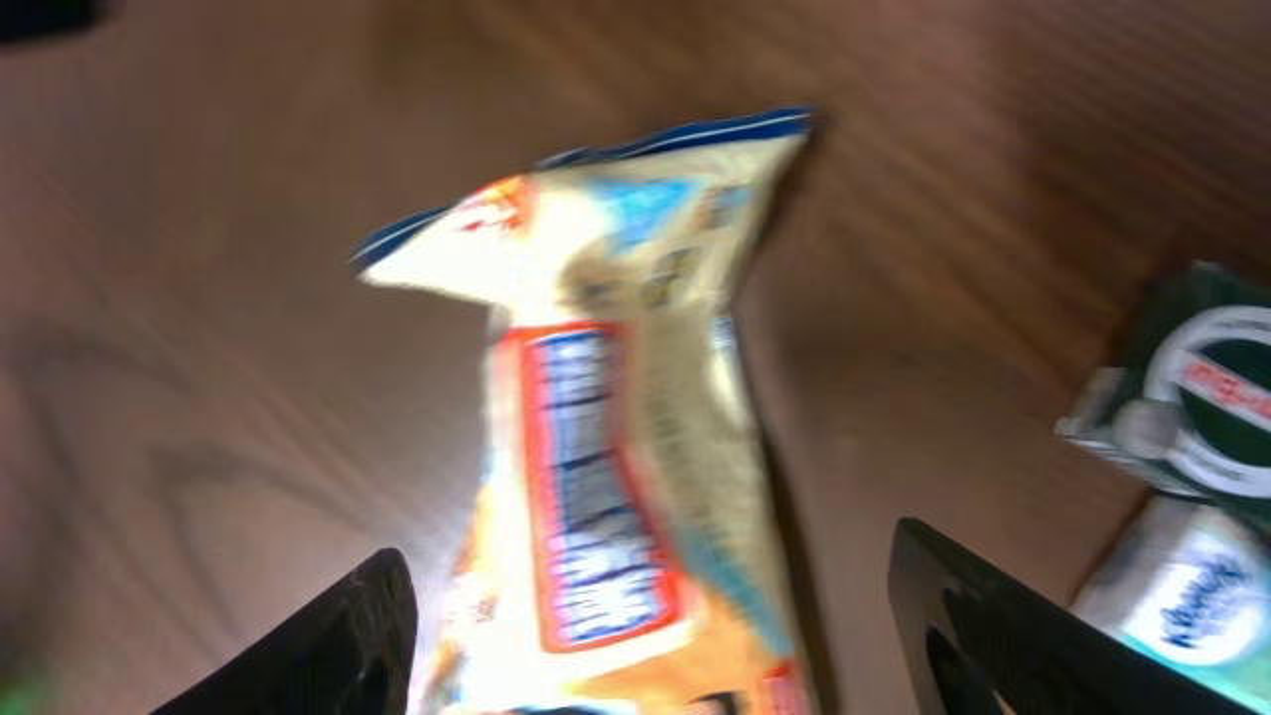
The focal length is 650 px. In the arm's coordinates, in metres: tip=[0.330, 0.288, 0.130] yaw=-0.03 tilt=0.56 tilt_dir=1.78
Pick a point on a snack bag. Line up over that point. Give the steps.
Snack bag: at (588, 586)
Where the gripper would land: (689, 496)
Gap right in the picture: about -0.021 m
Gap up in the picture: about -0.016 m
Picture right, in the arm's axes = (cos(yaw), sin(yaw)) = (cos(-0.03), sin(-0.03)) = (1.000, -0.030)
Picture up, in the arm's axes = (-sin(yaw), cos(yaw)) = (0.030, 1.000)
Move = gap right * picture right + gap up * picture up = -0.021 * (1.000, -0.030) + (-0.016) * (0.030, 1.000) = (-0.021, -0.015) m
New position = tip + move = (0.330, 0.288) + (-0.021, -0.015) = (0.309, 0.273) m
Length of the move = sqrt((-0.021)^2 + (-0.015)^2) = 0.026 m
Lined up to begin with (within 0.02 m)? 0.026 >= 0.02, so no
